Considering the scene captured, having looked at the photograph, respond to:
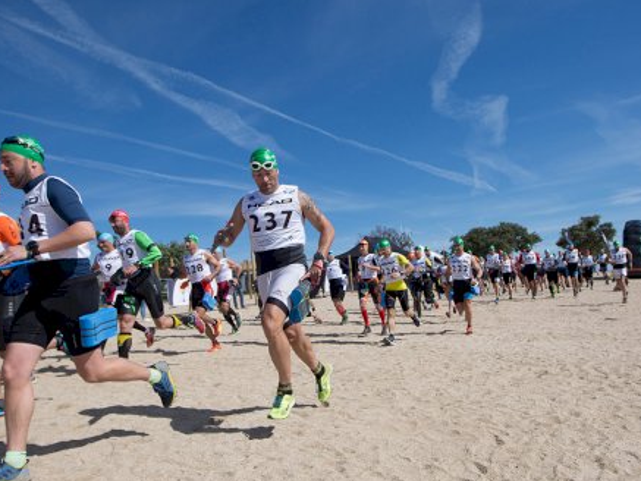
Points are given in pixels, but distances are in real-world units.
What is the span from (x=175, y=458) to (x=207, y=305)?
649 centimetres

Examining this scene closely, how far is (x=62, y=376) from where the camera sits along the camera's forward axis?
776cm

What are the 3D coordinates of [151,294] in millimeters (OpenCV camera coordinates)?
(-2765, 916, 8107)

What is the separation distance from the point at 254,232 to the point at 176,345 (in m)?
7.81

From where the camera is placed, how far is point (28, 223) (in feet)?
12.1

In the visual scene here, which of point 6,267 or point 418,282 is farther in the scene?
point 418,282

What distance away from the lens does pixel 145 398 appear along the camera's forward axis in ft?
19.6

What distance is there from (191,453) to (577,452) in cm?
303

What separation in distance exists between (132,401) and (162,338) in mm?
7999

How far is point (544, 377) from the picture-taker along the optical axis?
613cm

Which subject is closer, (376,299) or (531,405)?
(531,405)

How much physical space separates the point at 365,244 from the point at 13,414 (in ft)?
35.5

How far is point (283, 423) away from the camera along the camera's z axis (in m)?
4.61

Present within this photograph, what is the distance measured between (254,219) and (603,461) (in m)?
3.60

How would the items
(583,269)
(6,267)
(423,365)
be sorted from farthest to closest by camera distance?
1. (583,269)
2. (423,365)
3. (6,267)

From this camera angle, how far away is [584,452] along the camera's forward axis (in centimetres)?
352

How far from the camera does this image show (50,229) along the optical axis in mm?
3638

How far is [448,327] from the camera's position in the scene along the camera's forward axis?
1275cm

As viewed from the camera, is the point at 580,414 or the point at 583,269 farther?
the point at 583,269

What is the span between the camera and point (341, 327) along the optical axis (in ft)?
46.4

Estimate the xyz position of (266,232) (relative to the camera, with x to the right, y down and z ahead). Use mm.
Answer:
(-523, -60, 4797)

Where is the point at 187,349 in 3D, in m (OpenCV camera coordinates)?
(-2.93, 2.45, 10.72)

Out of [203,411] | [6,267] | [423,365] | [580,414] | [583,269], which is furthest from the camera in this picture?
[583,269]
